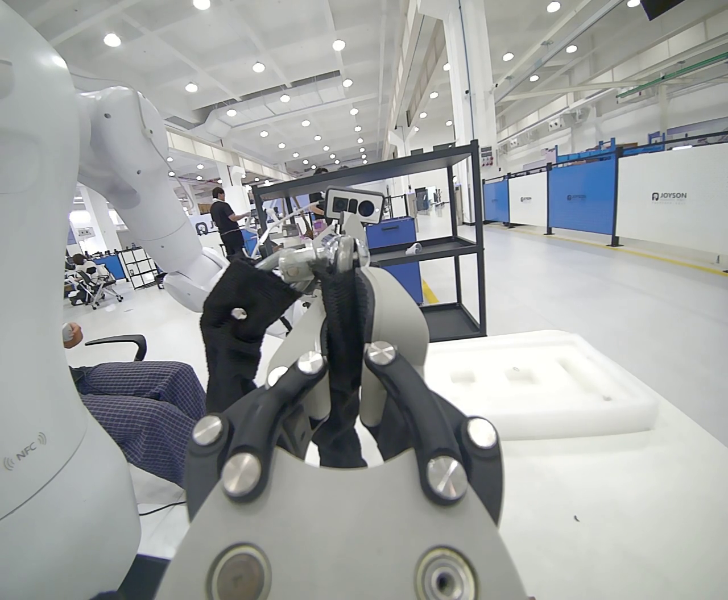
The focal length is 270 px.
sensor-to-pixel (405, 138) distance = 5.85 metres
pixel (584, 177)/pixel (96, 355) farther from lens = pixel (584, 177)
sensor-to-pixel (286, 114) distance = 5.95 metres
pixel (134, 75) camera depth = 4.12 metres
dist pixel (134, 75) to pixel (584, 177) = 6.72 metres
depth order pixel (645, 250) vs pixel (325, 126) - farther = pixel (325, 126)
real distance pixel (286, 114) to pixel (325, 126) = 0.87 metres
